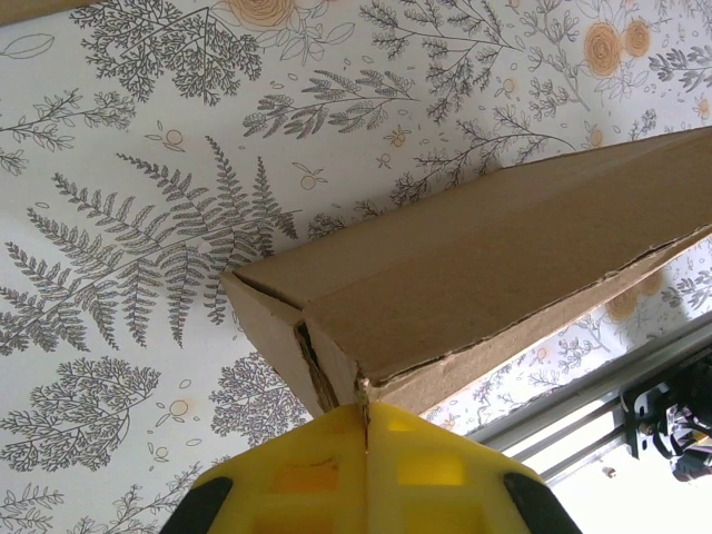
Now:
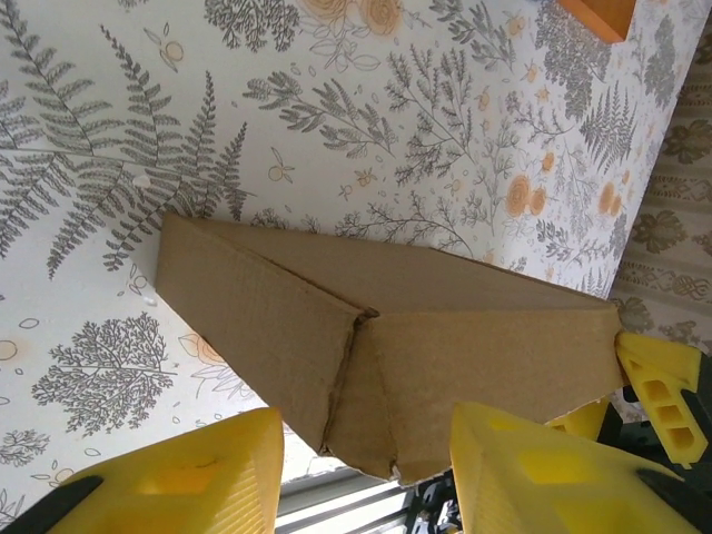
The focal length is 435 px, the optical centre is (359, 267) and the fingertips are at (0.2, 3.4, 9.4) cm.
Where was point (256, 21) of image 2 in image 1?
[222, 69]
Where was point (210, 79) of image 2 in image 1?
[212, 140]
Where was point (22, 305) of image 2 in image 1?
[174, 373]
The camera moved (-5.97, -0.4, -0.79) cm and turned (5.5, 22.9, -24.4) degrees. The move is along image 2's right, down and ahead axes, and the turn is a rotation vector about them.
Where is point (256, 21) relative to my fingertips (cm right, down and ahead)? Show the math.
Match in image 1: (222, 69)
Lens distortion: small
With the camera's turn undone = (222, 69) rotated by (-5.5, -22.9, 24.4) degrees = (120, 3)
Shift in x = 120 - 256 = -136 px
Pixels from centre = 120 - 359 = -239 px
Depth = (focal length · move right - pixels from centre · move ahead) / shift = (435 · (-5.97) - (-239) · (-0.79)) / (-136) = (-2596.95 - 188.81) / (-136) = -2785.76 / (-136) = 20.5 cm
Right of the camera = (x - centre x) · depth / focal length = (256 - 359) · 20.5 / 435 = -4.9 cm
Down from the camera = (y - centre y) · depth / focal length = (21 - 267) · 20.5 / 435 = -11.6 cm
Offset = (right, down, depth) - fingertips = (-4.9, -11.6, 20.5) - (0.2, 3.4, 9.4) = (-5.1, -15.0, 11.1) cm
If I closed now, would that point be between the fingertips? no
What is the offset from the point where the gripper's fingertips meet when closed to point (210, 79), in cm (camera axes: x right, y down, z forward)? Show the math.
Match in image 1: (212, 140)
Lens distortion: small
With the camera's turn undone = (212, 140) rotated by (-5.5, -22.9, 24.4) degrees = (68, 62)
Shift in x = 68 - 210 = -142 px
Pixels from centre = 68 - 359 = -291 px
Depth = (focal length · move right - pixels from centre · move ahead) / shift = (435 · (-5.97) - (-291) · (-0.79)) / (-142) = (-2596.95 - 229.89) / (-142) = -2826.84 / (-142) = 19.9 cm
Right of the camera = (x - centre x) · depth / focal length = (210 - 359) · 19.9 / 435 = -6.8 cm
Down from the camera = (y - centre y) · depth / focal length = (79 - 267) · 19.9 / 435 = -8.6 cm
Offset = (right, down, depth) - fingertips = (-6.8, -8.6, 19.9) - (0.2, 3.4, 9.4) = (-7.0, -12.0, 10.5) cm
If I closed now, would that point be between the fingertips? no
